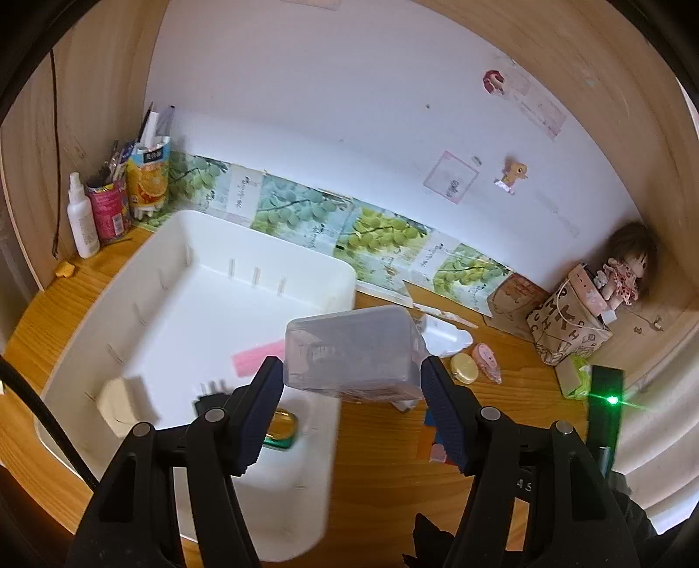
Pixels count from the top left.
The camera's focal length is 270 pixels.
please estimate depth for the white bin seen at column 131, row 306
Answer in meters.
0.223 m.

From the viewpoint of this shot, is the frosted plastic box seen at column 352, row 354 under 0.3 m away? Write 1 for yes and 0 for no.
1

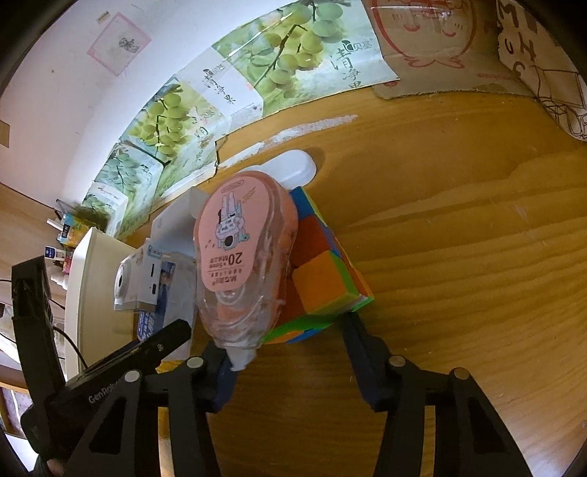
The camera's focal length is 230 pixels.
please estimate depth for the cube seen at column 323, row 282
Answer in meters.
0.084 m.

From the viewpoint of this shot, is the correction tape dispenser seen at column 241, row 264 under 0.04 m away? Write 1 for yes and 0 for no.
0

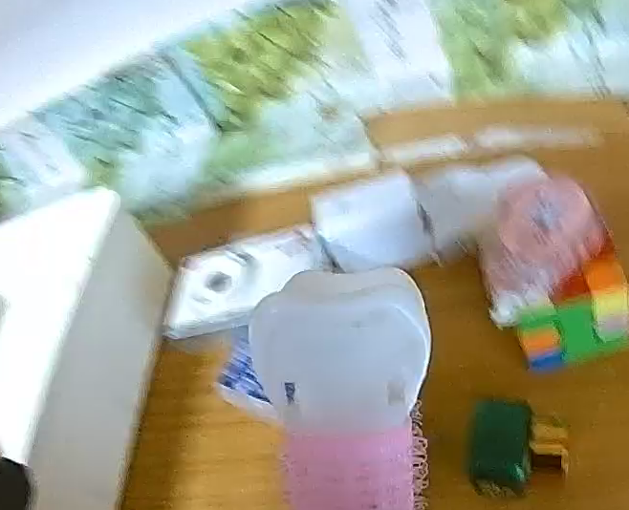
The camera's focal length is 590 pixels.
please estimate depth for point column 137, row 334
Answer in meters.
0.374 m.

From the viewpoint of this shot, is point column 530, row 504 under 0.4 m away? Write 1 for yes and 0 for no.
1

